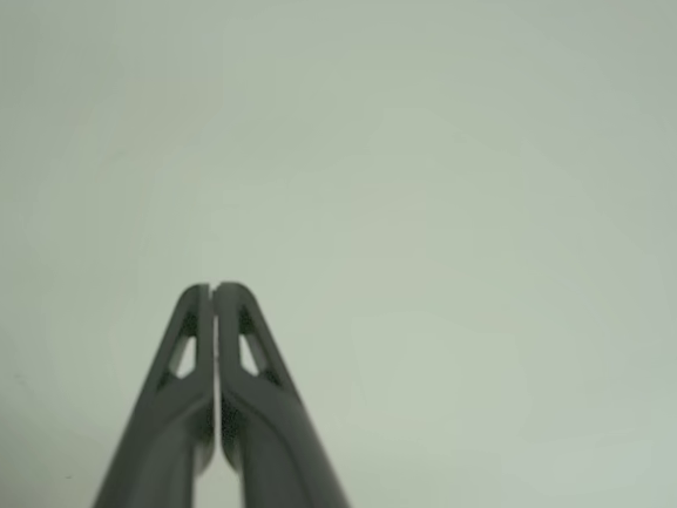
- range to point (535, 474) (centimetres): 98.8
- range to point (501, 464) (centimetres): 96.8
- range to point (95, 333) (centimetres): 74.8
- range to point (216, 158) (centimetres): 66.9
- range to point (126, 70) (centimetres): 60.2
